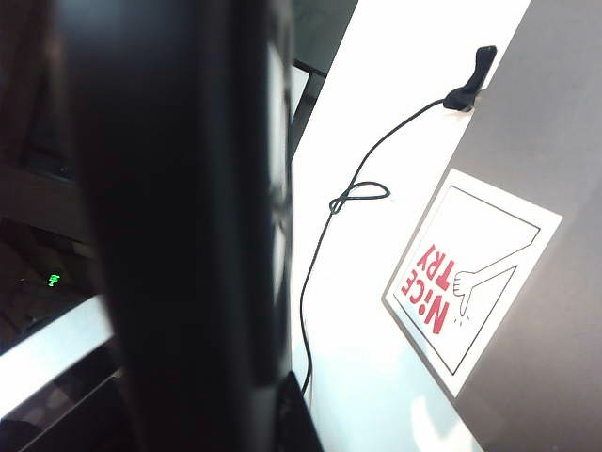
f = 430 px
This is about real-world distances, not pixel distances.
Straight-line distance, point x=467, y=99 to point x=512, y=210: 11.8 cm.
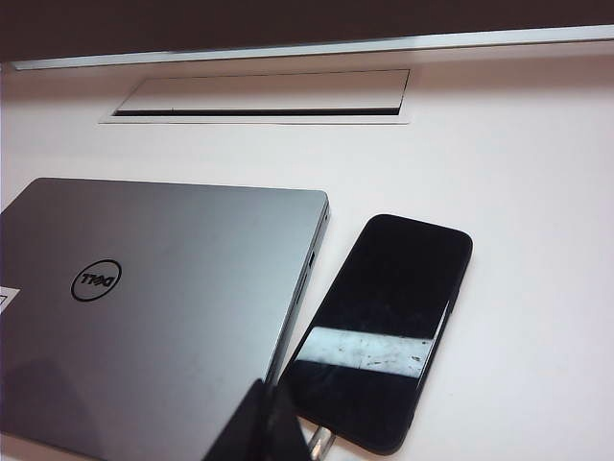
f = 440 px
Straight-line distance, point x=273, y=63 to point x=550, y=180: 38.9 cm.
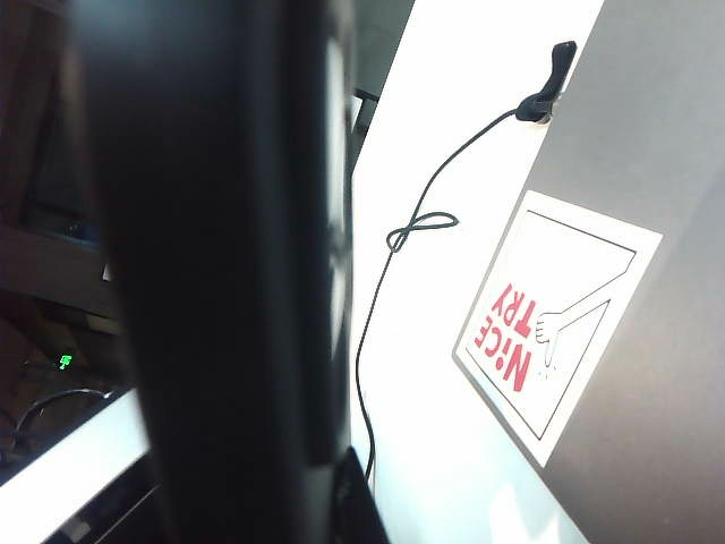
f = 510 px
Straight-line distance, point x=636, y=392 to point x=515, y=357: 6.5 cm.
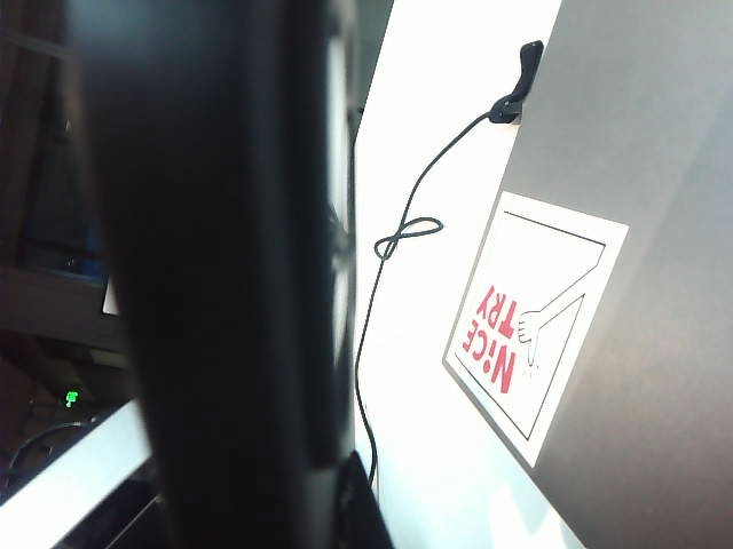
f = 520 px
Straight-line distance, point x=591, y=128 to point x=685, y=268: 7.7 cm.
